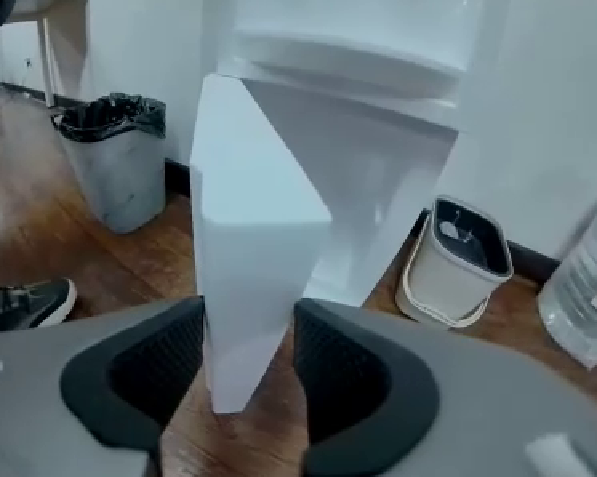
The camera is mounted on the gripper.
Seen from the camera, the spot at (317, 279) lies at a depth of 48 cm.
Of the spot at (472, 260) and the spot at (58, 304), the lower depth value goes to the spot at (58, 304).
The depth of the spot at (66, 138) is 29 cm.
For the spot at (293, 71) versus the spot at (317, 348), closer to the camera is the spot at (317, 348).
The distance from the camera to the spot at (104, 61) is 46 cm.
